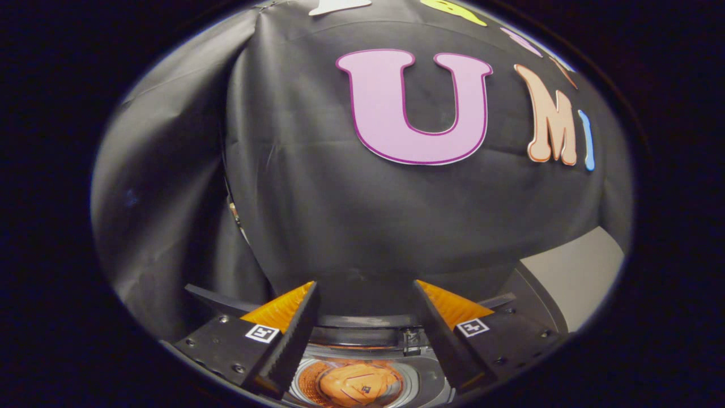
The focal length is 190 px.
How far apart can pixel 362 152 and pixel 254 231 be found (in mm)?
278

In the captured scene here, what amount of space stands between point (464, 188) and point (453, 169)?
2.20 inches

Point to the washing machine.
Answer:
[362, 340]

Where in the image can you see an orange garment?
[357, 385]

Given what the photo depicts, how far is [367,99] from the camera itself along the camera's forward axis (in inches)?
11.25

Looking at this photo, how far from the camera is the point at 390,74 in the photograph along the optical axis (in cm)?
24.9

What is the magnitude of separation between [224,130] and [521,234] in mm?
754

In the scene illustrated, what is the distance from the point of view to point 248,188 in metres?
0.285

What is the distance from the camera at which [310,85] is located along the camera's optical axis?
27.2cm

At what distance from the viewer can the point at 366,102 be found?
0.952ft

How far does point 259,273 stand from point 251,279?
27 mm

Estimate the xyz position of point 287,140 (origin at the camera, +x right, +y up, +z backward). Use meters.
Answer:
(-0.158, 0.162, -0.321)

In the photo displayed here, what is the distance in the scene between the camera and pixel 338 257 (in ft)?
1.470

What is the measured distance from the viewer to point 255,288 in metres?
0.322

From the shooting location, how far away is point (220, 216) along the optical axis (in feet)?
0.918

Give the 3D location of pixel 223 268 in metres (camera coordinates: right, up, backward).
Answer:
(-0.284, -0.130, -0.269)

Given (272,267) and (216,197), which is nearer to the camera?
(216,197)

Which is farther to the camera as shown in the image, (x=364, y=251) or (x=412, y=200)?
(x=364, y=251)

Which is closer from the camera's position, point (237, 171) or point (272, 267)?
point (237, 171)
